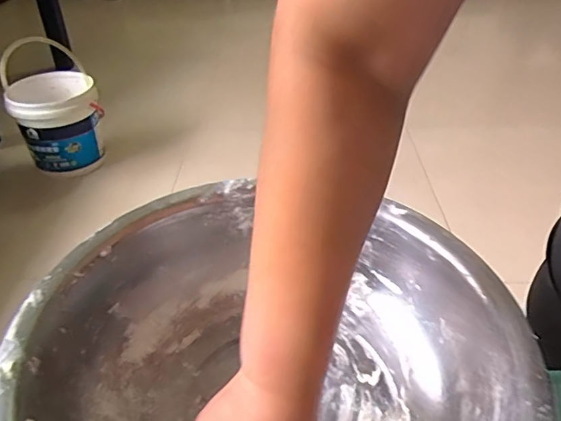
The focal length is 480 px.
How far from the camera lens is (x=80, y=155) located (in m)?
1.567

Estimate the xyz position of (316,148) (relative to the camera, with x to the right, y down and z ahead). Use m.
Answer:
(0.020, -0.034, 0.262)

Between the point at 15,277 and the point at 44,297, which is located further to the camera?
the point at 15,277

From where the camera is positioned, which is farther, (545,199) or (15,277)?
(15,277)

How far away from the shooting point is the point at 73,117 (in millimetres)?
1460

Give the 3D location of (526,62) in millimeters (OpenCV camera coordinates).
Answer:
(274, -165, 533)

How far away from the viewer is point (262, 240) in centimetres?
29.3

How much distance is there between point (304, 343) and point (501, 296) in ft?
0.515

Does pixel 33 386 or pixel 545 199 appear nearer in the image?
pixel 33 386

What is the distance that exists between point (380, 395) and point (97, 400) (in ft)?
0.740

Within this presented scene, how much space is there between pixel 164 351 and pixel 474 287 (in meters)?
0.265

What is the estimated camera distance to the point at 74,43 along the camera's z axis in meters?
2.507

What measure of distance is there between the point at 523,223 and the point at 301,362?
37.5 cm

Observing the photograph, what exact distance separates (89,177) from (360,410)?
141.7cm

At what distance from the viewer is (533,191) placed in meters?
0.542

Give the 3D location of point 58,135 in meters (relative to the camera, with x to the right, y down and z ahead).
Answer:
(-0.684, -0.231, 1.467)

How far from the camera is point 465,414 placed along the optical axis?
0.343 meters

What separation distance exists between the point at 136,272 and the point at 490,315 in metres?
0.289

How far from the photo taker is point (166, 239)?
434 millimetres

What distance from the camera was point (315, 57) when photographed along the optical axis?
0.253m

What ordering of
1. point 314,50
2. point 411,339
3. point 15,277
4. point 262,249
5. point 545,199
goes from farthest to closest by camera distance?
point 15,277 > point 545,199 > point 411,339 > point 262,249 > point 314,50

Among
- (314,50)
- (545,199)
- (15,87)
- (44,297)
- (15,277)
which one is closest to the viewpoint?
(314,50)

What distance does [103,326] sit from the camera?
0.392 m
